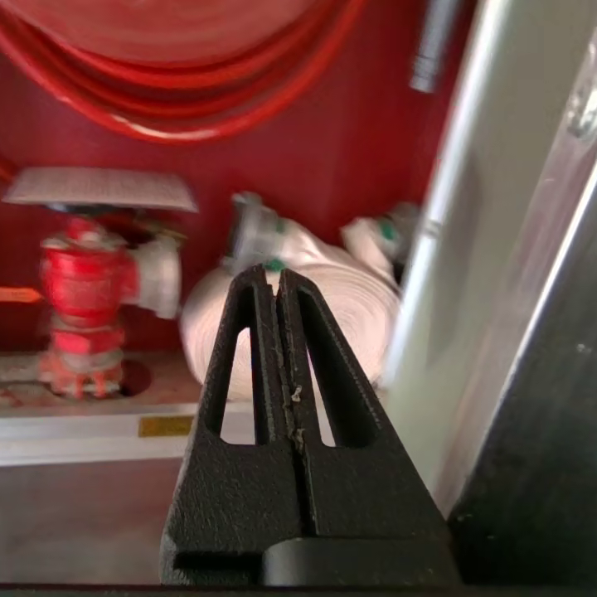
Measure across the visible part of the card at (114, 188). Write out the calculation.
Physical size: about 19.5 cm
Edges: (13, 183), (189, 192)
Apparent size = sqrt((189 - 13)^2 + (192 - 183)^2) = 176 px
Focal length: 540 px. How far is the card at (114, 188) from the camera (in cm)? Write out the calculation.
Distance = focal length * physical size / apparent size = 540 * 19.5 / 176 = 59.8 cm
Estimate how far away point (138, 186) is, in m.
0.627
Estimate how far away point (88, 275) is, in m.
0.625
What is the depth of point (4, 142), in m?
0.658
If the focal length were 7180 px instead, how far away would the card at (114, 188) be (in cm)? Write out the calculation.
Distance = focal length * physical size / apparent size = 7180 * 19.5 / 176 = 795.5 cm
